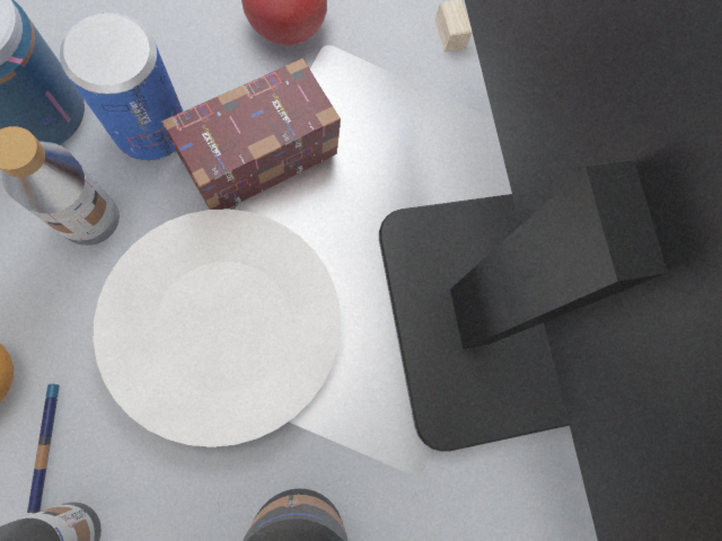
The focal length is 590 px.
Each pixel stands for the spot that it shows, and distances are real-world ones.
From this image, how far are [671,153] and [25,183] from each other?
0.394 metres

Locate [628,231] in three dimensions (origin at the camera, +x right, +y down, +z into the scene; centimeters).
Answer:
(12.1, -1.8, 25.9)

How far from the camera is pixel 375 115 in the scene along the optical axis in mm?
572

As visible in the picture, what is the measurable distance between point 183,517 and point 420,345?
0.773 feet

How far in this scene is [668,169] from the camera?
0.810ft

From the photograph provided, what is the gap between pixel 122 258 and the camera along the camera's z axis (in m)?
0.497

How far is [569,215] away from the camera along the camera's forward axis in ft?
0.941

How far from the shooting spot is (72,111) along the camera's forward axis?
520mm

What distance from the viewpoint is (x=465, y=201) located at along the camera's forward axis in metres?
0.548

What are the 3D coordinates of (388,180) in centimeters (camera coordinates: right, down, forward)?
(2.7, -8.5, 55.7)

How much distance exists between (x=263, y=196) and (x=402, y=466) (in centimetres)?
26.9

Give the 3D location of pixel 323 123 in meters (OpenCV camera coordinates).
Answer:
(-0.031, -0.122, 0.488)

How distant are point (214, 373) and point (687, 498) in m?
0.359

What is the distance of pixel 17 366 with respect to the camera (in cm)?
49.0

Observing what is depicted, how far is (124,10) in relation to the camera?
1.890ft

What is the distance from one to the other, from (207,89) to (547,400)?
16.77 inches

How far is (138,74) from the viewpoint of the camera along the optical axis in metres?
0.429

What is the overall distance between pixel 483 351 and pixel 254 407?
7.95 inches
